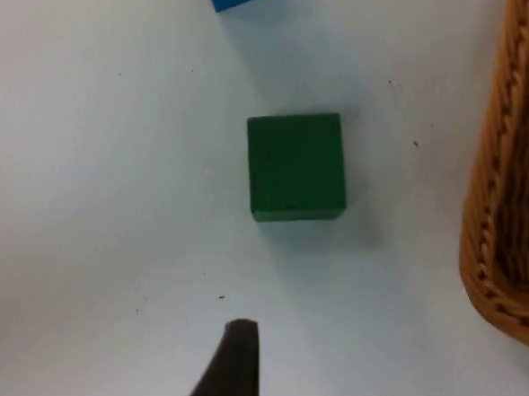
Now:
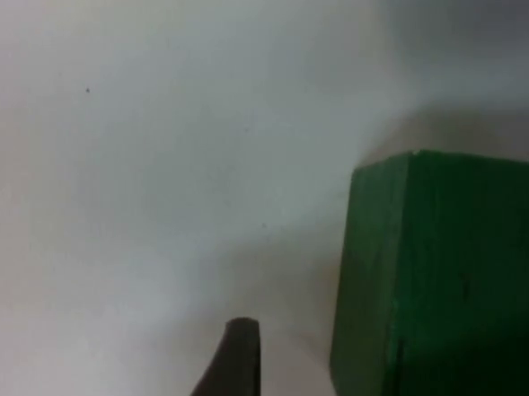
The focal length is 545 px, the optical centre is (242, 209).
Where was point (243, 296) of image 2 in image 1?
[218, 197]
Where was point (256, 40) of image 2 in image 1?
[209, 100]
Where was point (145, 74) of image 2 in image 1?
[168, 119]
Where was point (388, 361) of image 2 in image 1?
[252, 179]
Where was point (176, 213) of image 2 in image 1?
[187, 169]
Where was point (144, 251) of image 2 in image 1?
[177, 186]
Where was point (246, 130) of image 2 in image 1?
[210, 133]
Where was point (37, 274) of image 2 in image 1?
[137, 200]
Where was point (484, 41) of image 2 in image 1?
[295, 86]
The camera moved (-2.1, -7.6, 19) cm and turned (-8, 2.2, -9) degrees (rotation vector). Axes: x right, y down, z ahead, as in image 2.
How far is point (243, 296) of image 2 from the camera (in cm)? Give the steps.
In image 1: (218, 197)
Lens distortion: small
Corrected for the turn = (218, 197) rotated by (8, -2.2, 9) degrees = (205, 115)
Parallax in y = 115 - 296 = -181 px
Pixels from centre = 115 - 209 = -94 px
Depth = (focal length * move down - pixels from centre * move ahead) / parallax = (545 * (-7.6) - (-94) * 19) / (-181) = (-4142 - (-1786)) / (-181) = -2356 / (-181) = 13.0 cm
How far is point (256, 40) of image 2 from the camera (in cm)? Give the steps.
In image 1: (209, 100)
Lens distortion: small
Corrected for the turn = (209, 100) rotated by (8, -2.2, 9) degrees = (211, 12)
Parallax in x = 211 - 256 = -45 px
Pixels from centre = 211 - 242 = -31 px
Depth = (focal length * move right - pixels from centre * move ahead) / parallax = (545 * (-2.1) - (-31) * 19) / (-45) = (-1144.5 - (-589)) / (-45) = -555.5 / (-45) = 12.3 cm
